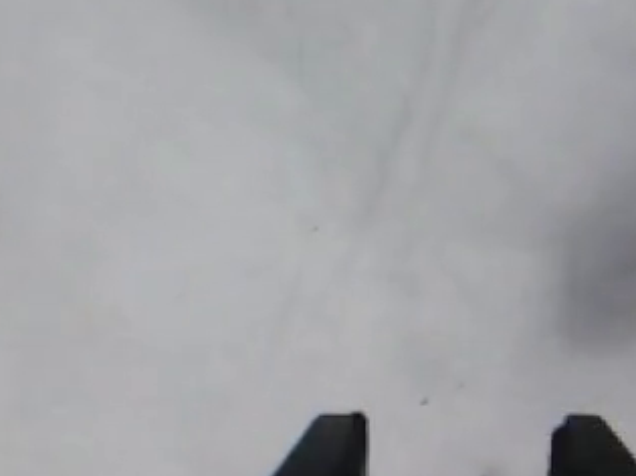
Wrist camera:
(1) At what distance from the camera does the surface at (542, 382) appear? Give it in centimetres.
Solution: 14.7 centimetres
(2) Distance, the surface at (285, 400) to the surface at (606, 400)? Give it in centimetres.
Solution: 5.5 centimetres
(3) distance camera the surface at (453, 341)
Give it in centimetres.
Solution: 15.2 centimetres
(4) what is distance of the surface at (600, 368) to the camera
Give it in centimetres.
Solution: 14.1 centimetres
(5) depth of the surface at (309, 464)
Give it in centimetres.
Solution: 10.3 centimetres
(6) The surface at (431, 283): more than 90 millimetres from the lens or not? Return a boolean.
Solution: true
